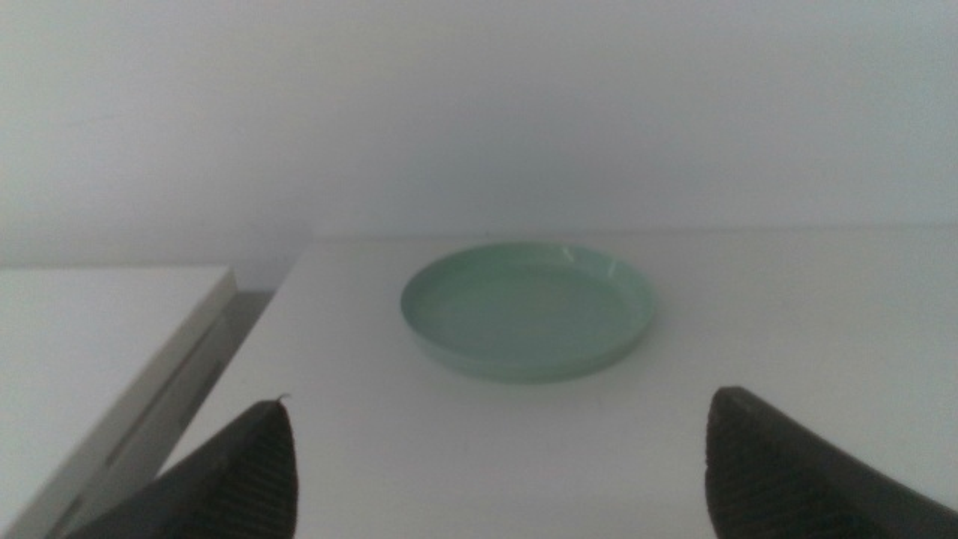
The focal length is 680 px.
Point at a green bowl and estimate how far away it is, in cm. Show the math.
Pixel: (527, 312)
Edges: (401, 312), (653, 312)
Size in the image = 653 − 401 = 252 px
Physical size ≈ 18.2 cm
Depth = focal length × physical size ÷ size in the image = 680 × 18.2 ÷ 252 = 49.1 cm
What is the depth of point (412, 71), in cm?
58.3
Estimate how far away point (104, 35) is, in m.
0.579
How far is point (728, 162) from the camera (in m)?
0.611
